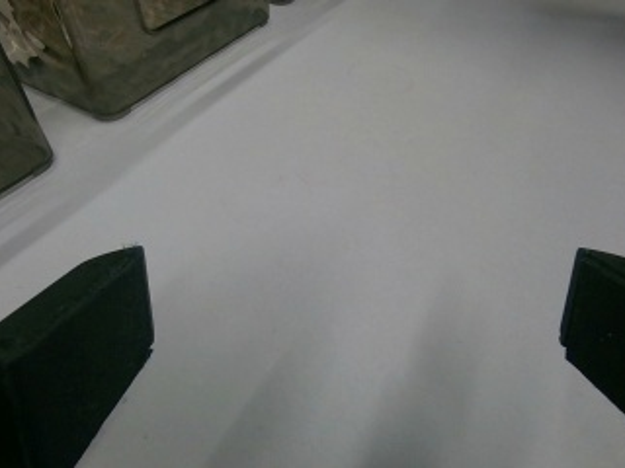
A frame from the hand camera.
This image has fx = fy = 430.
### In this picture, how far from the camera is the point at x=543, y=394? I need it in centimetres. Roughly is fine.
Its depth is about 14 centimetres.

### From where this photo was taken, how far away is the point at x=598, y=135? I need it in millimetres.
About 231 millimetres.

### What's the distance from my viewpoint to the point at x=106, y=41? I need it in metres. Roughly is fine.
I'd say 0.19 metres.

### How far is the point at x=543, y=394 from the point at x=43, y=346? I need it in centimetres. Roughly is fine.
They're about 14 centimetres apart.

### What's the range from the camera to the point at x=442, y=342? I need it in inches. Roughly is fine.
Maybe 6 inches.

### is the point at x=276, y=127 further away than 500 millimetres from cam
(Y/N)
N

